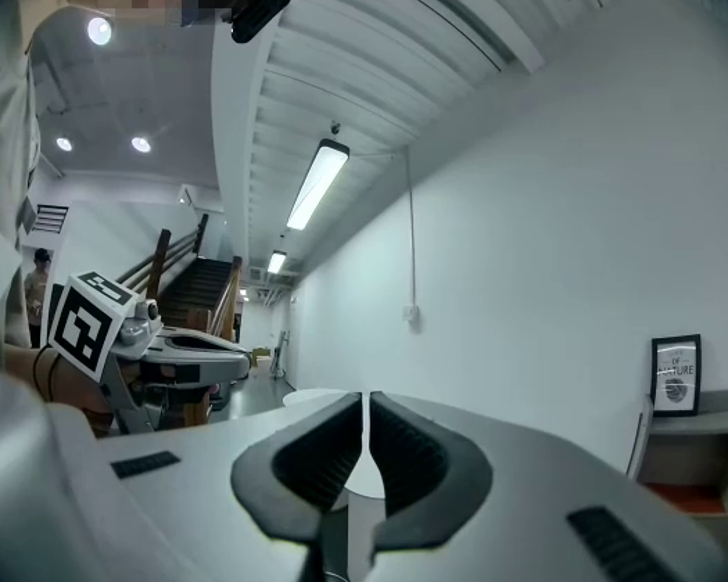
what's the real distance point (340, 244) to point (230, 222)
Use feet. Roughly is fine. Approximately 4 feet.
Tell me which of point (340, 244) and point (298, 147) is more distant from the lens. Point (340, 244).
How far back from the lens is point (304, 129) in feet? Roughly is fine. Approximately 4 feet.
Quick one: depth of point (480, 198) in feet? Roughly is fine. Approximately 3 feet.
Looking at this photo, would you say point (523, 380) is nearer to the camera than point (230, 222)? Yes.
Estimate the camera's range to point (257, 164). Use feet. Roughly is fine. Approximately 5 feet.
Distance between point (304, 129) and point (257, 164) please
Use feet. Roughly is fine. Approximately 2 feet.
